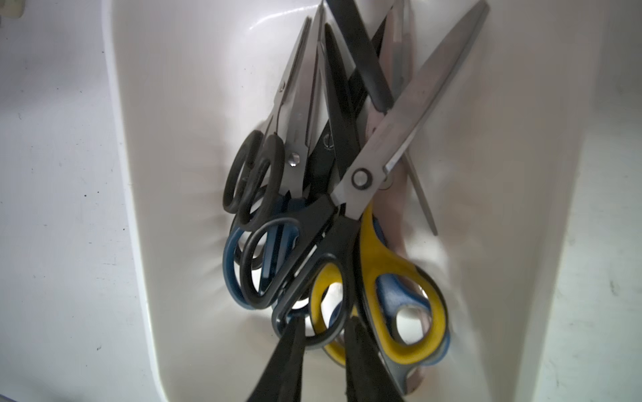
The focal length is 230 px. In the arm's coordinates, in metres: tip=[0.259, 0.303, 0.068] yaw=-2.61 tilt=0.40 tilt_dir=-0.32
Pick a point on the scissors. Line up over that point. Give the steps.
Scissors: at (326, 222)
Going straight down, the gripper lands at: (320, 328)
Error right in the image ≈ -0.001 m
Error up in the image ≈ 0.040 m
Image right, in the arm's axes = (cos(yaw), sin(yaw)) = (cos(-2.61), sin(-2.61)) = (-0.862, -0.507)
Image up, in the arm's axes = (-sin(yaw), cos(yaw)) = (0.507, -0.862)
Move = error right * image right + error up * image up = -0.001 * (-0.862, -0.507) + 0.040 * (0.507, -0.862) = (0.021, -0.034) m
New position = tip + move = (0.259, 0.303) + (0.021, -0.034) = (0.280, 0.269) m
Distance to move = sqrt(0.021^2 + (-0.034)^2) = 0.040 m
Lined up already (within 0.02 m)? 0.040 >= 0.02, so no
